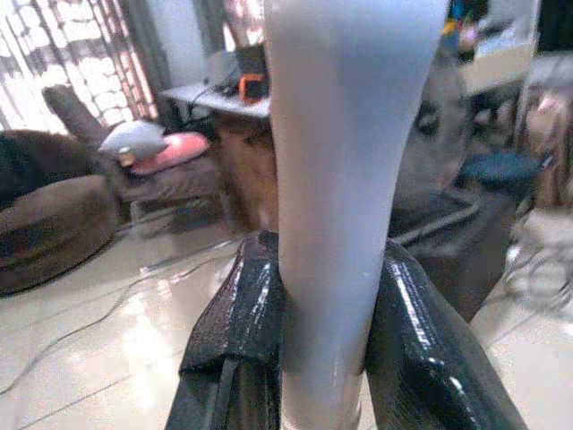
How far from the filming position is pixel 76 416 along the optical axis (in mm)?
984

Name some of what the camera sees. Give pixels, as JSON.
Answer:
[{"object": "broom handle", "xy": [331, 179]}]

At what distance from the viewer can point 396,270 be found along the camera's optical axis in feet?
0.24

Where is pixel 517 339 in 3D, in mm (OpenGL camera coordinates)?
(609, -331, -966)

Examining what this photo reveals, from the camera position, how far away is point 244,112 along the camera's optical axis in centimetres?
103.2

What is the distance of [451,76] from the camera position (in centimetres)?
92.3

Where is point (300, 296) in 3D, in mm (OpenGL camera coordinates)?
(2, -15, -70)

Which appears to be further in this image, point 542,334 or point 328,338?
point 542,334

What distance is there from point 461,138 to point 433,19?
0.99 meters

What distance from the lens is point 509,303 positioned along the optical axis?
1.07 meters

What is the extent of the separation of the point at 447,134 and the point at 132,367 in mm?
1111

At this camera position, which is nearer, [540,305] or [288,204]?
[288,204]

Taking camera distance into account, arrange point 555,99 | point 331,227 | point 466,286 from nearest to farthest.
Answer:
point 331,227 < point 466,286 < point 555,99

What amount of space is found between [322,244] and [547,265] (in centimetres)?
139.3

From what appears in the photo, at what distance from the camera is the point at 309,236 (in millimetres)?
63

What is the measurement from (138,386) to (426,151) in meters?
1.01

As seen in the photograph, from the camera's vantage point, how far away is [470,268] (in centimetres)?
92.9

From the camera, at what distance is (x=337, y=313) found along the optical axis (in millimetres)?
69
